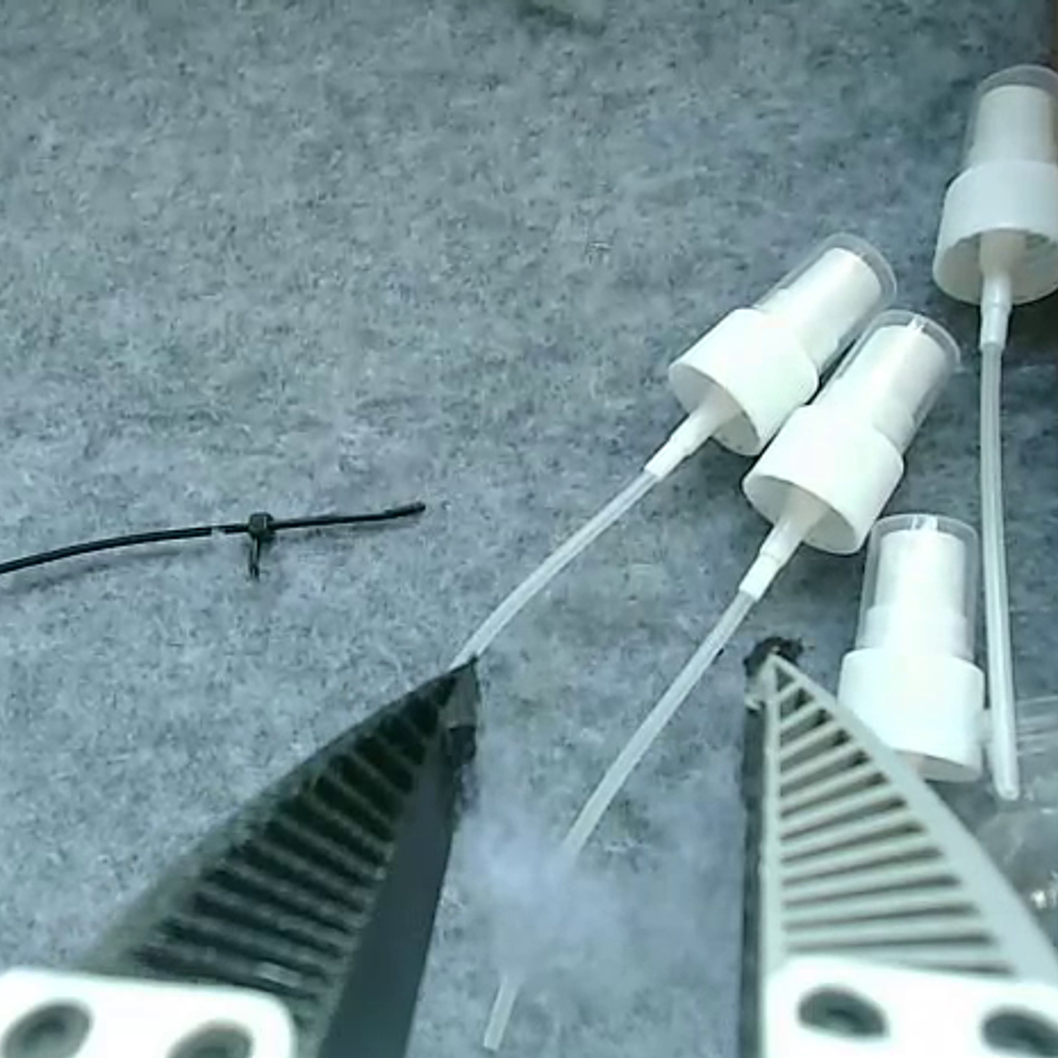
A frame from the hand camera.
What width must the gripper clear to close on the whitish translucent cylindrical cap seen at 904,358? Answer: I'd put it at 17 millimetres.
